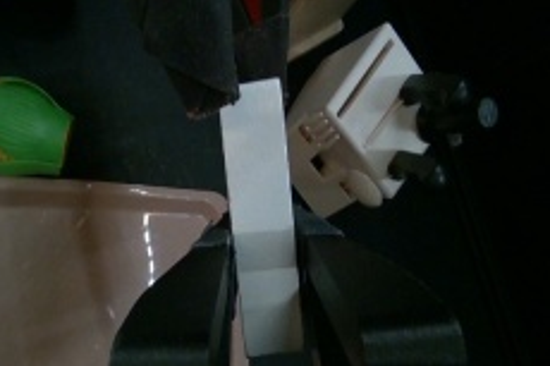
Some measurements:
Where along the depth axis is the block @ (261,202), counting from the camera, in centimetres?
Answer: 11.8
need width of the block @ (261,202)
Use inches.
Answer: 0.7
